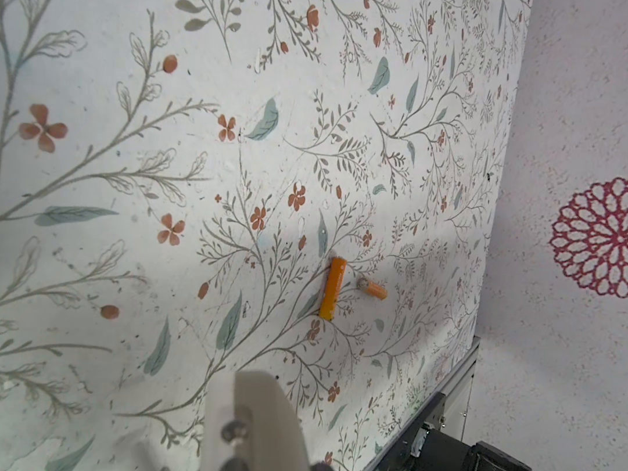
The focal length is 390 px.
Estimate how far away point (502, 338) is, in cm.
72.1
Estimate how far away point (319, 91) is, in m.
0.239
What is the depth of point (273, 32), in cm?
20.1
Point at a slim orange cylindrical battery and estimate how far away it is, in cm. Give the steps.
Location: (334, 284)
Endpoints: (325, 319), (340, 258)
Apparent size = sqrt((340 - 325)^2 + (319 - 258)^2) = 63 px
Actual size: about 4.3 cm
Distance from the camera = focal length * actual size / apparent size = 390 * 4.3 / 63 = 26.6 cm
